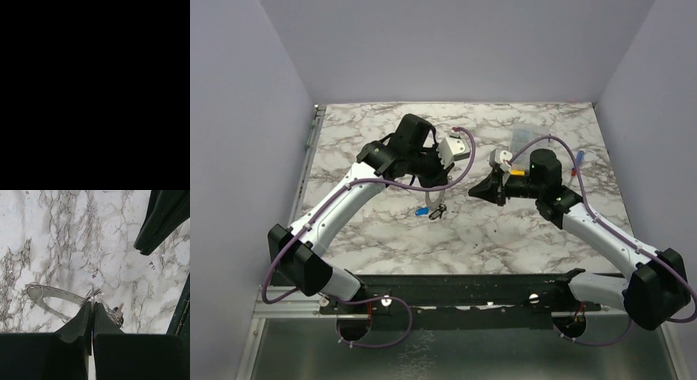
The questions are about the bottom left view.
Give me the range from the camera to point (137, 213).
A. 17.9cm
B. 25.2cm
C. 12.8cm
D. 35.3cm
D. 35.3cm
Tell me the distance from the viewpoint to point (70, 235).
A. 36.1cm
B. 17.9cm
A. 36.1cm
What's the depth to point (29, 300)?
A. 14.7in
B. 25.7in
A. 14.7in
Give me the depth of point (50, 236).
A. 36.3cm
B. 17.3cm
A. 36.3cm
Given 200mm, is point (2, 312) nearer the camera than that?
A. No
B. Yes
A. No
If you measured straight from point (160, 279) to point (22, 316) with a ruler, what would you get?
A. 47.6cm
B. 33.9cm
B. 33.9cm
